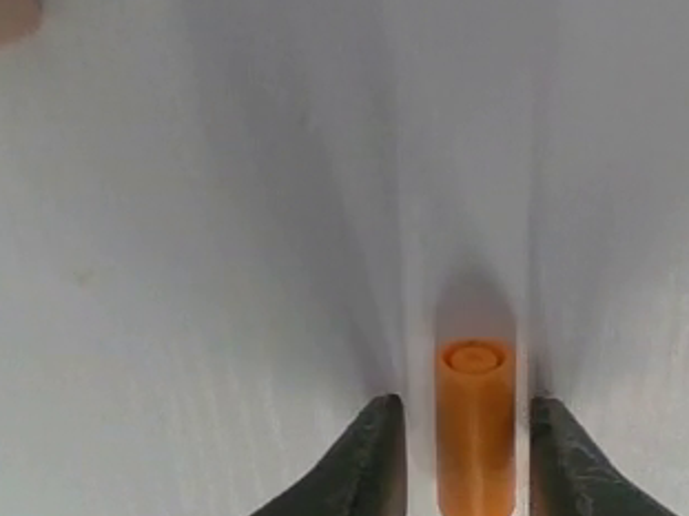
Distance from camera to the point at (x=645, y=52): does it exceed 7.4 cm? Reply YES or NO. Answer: YES.
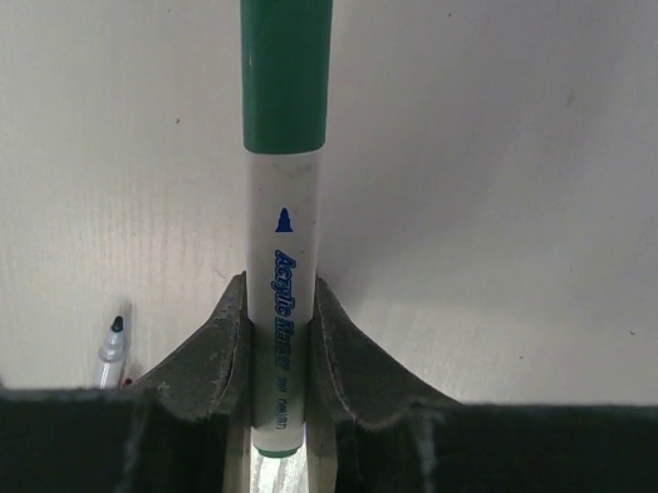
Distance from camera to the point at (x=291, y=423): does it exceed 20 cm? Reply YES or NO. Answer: NO.
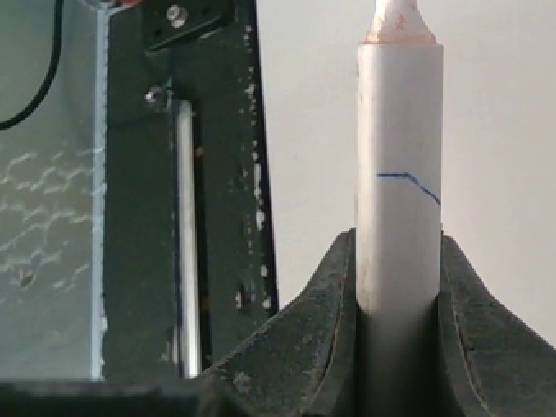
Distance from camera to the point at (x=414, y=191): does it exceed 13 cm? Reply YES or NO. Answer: NO.
